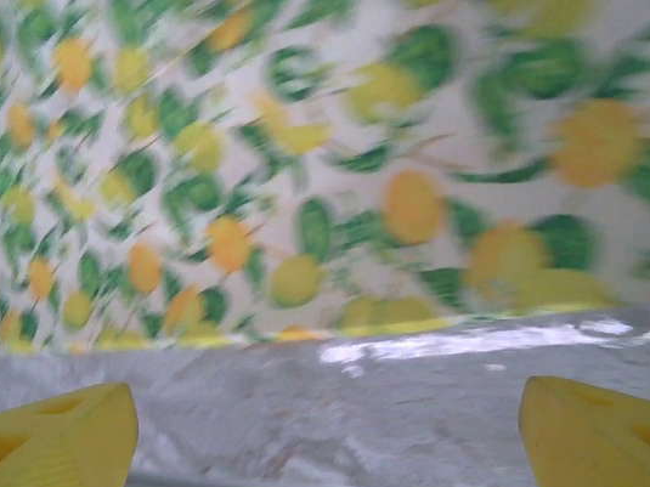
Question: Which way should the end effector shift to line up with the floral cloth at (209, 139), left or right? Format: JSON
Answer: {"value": "left"}

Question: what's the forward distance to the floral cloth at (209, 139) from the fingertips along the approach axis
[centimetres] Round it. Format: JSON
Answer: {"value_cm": 12}

